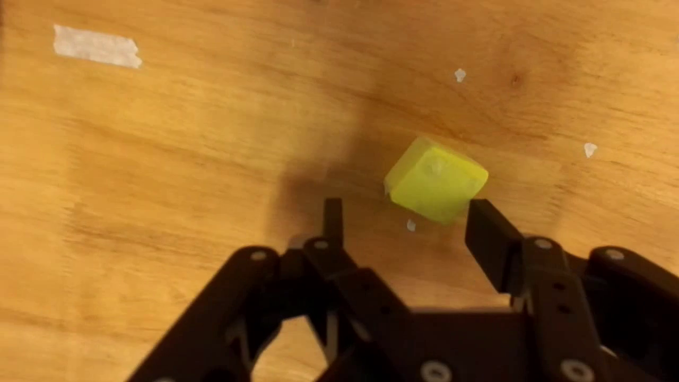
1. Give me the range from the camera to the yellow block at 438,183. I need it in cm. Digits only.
17.5
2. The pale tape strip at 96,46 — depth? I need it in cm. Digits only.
18.8
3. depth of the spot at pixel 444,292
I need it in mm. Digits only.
214
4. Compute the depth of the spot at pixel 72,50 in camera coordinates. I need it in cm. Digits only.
18.9
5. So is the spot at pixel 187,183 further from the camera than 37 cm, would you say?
nope
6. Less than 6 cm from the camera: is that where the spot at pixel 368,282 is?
nope
